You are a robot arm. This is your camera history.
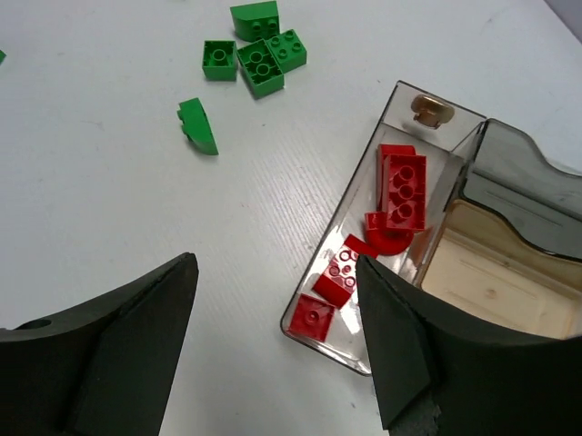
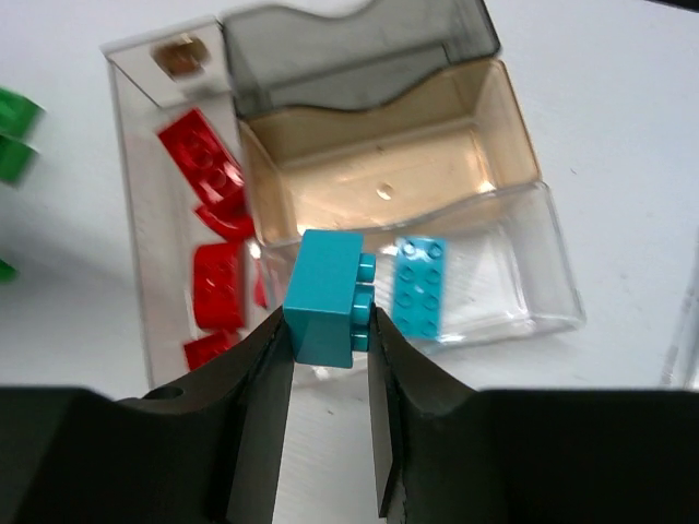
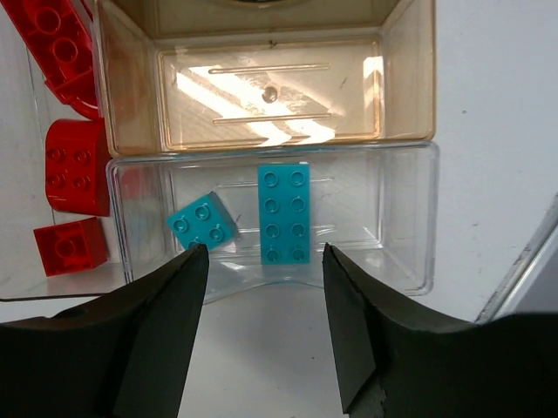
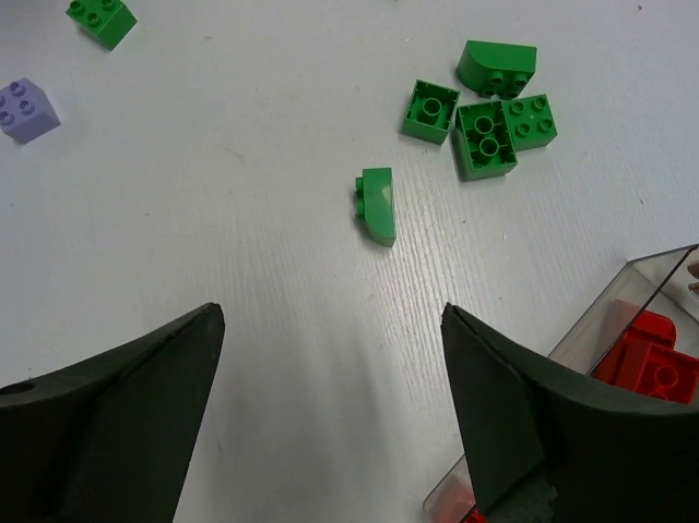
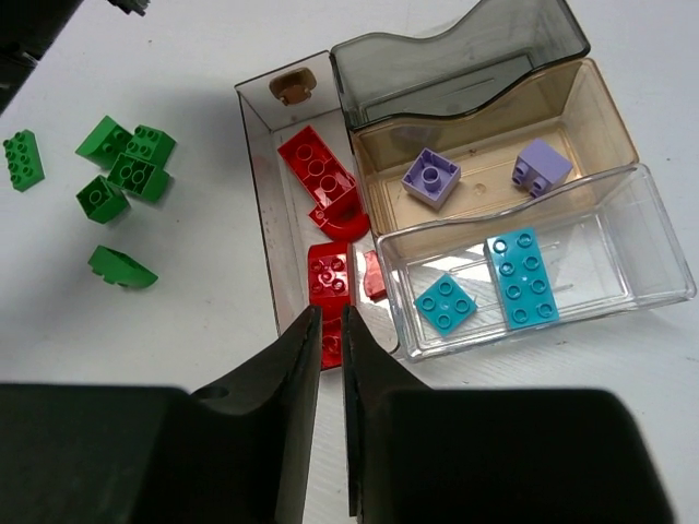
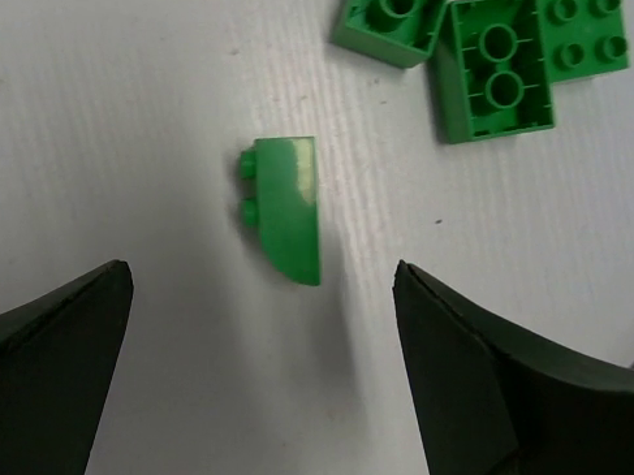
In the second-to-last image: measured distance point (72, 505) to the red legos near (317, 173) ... 31.2 cm
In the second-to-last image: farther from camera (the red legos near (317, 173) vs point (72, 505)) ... The red legos near (317, 173)
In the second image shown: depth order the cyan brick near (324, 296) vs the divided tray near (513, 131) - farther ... The divided tray
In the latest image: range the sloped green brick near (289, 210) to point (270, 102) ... 4.9 cm
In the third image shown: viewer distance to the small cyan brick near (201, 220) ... 21.4 cm
